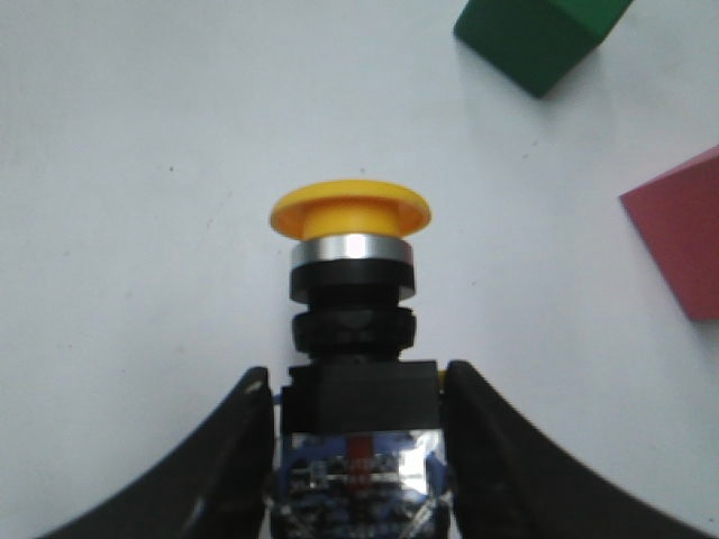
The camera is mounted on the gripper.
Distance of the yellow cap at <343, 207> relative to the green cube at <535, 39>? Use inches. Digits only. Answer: 5.7
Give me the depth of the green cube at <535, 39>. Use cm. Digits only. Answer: 21.4
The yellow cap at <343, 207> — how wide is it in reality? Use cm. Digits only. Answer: 1.1
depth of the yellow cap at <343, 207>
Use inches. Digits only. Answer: 4.4
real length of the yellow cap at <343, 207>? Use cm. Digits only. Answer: 3.3
